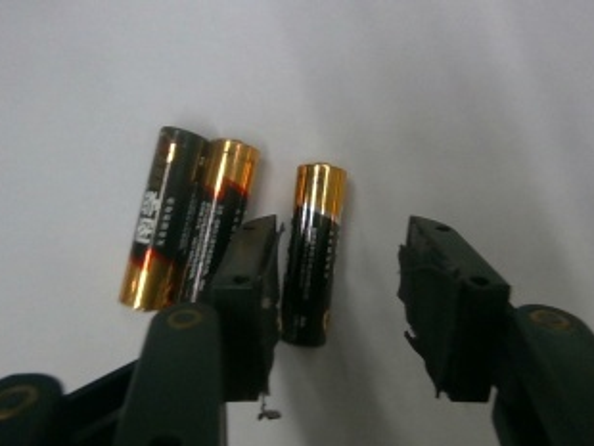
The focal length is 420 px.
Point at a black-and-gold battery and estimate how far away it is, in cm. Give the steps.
Location: (228, 175)
Opposite edges: (197, 216), (238, 227)
Size in the image = sqrt((238 - 197)^2 + (227 - 216)^2) = 42 px
Physical size: about 1.1 cm
Distance from the camera = focal length * physical size / size in the image = 420 * 1.1 / 42 = 11.0 cm
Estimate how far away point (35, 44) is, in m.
0.12
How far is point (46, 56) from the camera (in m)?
0.12
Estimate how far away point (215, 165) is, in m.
0.11
